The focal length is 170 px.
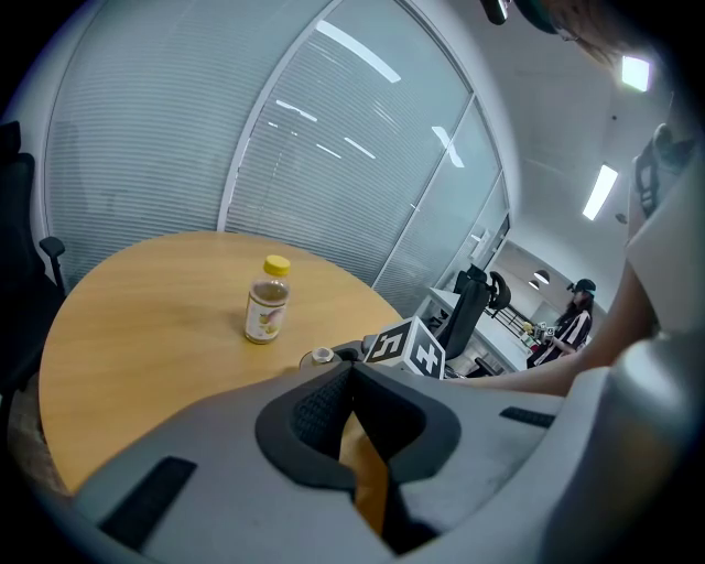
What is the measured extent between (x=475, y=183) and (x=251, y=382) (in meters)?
2.109

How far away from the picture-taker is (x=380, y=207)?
3.246 ft

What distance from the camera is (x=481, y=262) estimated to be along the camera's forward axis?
9.134 feet

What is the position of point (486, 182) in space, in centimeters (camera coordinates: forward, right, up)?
(136.7, 148.2, 111.6)

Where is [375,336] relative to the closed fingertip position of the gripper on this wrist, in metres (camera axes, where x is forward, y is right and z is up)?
(0.106, 0.024, -0.018)

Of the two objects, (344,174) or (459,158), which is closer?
(344,174)

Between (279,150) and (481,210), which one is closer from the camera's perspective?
(279,150)

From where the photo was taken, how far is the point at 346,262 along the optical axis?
111.7 centimetres

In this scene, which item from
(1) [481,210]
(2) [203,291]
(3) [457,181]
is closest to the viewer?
(2) [203,291]

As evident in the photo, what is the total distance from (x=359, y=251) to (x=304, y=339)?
0.851 meters

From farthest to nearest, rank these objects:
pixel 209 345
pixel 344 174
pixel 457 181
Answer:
pixel 457 181, pixel 344 174, pixel 209 345

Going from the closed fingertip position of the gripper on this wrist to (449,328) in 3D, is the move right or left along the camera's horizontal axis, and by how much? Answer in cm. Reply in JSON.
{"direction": "right", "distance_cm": 43.3}

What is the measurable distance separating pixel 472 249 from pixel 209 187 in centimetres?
274.5

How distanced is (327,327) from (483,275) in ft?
7.134

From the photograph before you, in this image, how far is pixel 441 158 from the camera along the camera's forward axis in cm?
95.8

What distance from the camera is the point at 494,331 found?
114.0cm

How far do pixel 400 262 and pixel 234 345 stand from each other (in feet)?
4.355

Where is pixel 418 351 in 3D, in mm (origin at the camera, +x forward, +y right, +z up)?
(147, 64, -66)

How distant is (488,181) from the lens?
137.7 cm

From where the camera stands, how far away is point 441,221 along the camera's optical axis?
4.428 ft

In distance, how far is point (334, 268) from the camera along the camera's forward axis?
2.599 feet

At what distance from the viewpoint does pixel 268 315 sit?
10.28 inches

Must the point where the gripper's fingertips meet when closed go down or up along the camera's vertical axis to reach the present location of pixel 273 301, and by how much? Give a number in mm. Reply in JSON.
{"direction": "up", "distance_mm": 25}

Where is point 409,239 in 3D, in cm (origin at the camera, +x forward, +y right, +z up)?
(127.9, 46.5, 35.5)

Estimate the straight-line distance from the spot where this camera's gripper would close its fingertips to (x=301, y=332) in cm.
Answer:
29.6

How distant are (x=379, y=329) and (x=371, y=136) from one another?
937 millimetres

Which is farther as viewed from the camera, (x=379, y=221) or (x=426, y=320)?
(x=426, y=320)
